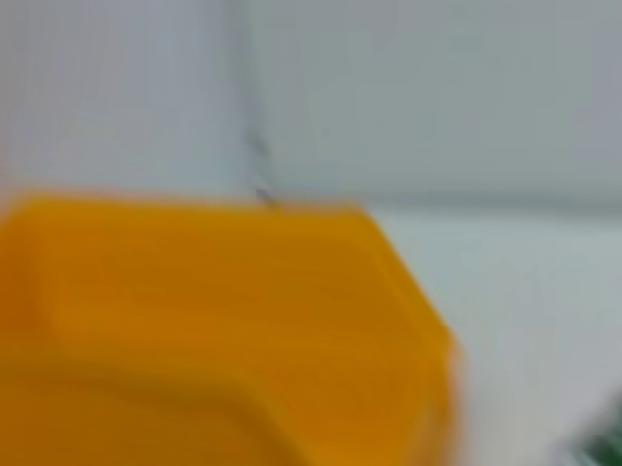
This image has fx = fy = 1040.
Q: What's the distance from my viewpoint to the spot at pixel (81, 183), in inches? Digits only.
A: 23
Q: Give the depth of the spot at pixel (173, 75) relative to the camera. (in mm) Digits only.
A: 682
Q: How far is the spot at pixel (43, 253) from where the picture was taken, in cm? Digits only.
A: 51
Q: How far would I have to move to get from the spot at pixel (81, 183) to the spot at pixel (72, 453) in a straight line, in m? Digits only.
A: 0.22
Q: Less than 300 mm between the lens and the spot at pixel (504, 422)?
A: No
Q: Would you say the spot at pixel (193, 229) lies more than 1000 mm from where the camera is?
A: No
